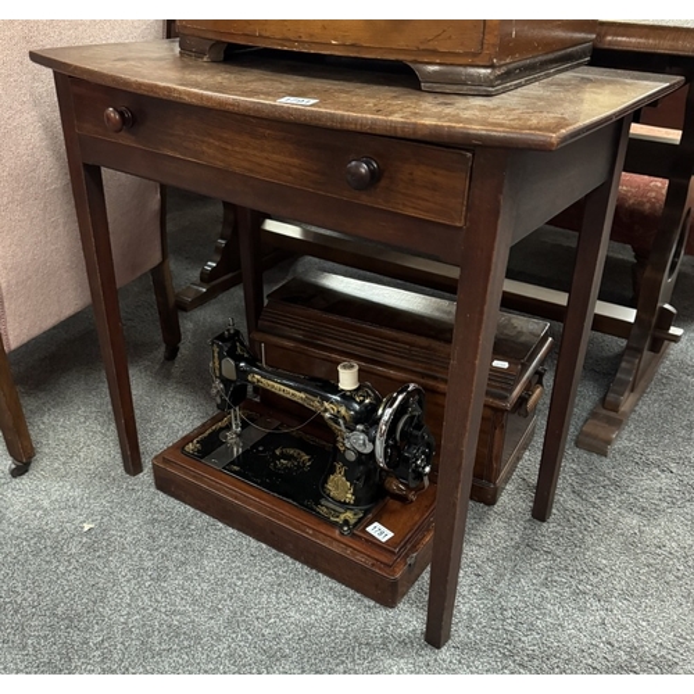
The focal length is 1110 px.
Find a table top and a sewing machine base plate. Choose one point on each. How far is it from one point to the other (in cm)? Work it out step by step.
Table top: pixel (364, 95), depth ≈ 149.0 cm
Sewing machine base plate: pixel (308, 529), depth ≈ 186.5 cm
Difference across the image ≈ 65.3 cm
Depth difference = 186.5 - 149.0 = 37.5 cm
Straight-line distance = √(difference across the image² + depth difference²) = √(65.3² + 37.5²) = 75.3 cm
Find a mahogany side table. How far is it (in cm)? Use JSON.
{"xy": [392, 201], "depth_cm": 143.0}
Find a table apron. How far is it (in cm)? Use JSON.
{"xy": [285, 151], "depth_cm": 150.5}
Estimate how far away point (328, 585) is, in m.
1.855
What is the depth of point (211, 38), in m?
1.707
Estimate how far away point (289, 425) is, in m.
2.168
